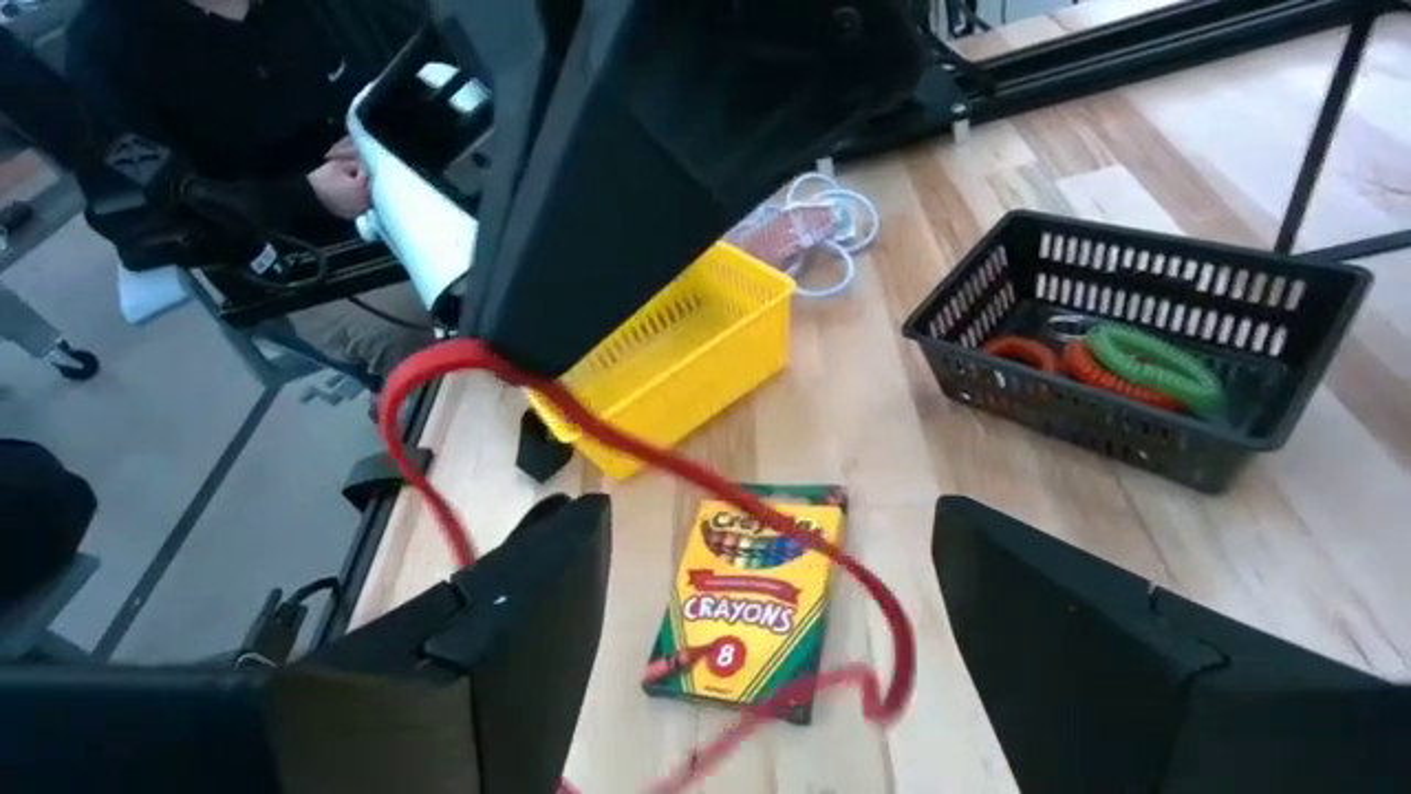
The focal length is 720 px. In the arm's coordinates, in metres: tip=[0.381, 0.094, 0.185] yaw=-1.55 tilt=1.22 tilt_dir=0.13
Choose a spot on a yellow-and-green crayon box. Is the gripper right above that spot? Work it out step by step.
Yellow-and-green crayon box: pixel (750, 601)
Going straight down, the gripper lands: below the image
Offset right in the image ~ -0.047 m
Offset up in the image ~ 0.110 m
Image right, in the arm's axes = (cos(yaw), sin(yaw)) = (cos(-1.55), sin(-1.55)) = (0.021, -1.000)
Image up, in the arm's axes = (-sin(yaw), cos(yaw)) = (1.000, 0.021)
Move = offset right * image right + offset up * image up = -0.047 * (0.021, -1.000) + 0.110 * (1.000, 0.021) = (0.109, 0.049) m
New position = tip + move = (0.381, 0.094) + (0.109, 0.049) = (0.490, 0.143) m
Distance to move = sqrt(0.109**2 + 0.049**2) = 0.120 m
Lined up (within 0.02 m)? 0.120 >= 0.02, so no
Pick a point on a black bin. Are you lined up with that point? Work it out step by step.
Black bin: pixel (1147, 331)
Going straight down, the gripper lands: below the image
Offset right in the image ~ 0.172 m
Offset up in the image ~ 0.232 m
Image right, in the arm's axes = (cos(yaw), sin(yaw)) = (cos(-1.55), sin(-1.55)) = (0.021, -1.000)
Image up, in the arm's axes = (-sin(yaw), cos(yaw)) = (1.000, 0.021)
Move = offset right * image right + offset up * image up = 0.172 * (0.021, -1.000) + 0.232 * (1.000, 0.021) = (0.236, -0.167) m
New position = tip + move = (0.381, 0.094) + (0.236, -0.167) = (0.617, -0.073) m
Distance to move = sqrt(0.236**2 + (-0.167)**2) = 0.289 m
Lined up (within 0.02 m)? 0.289 >= 0.02, so no
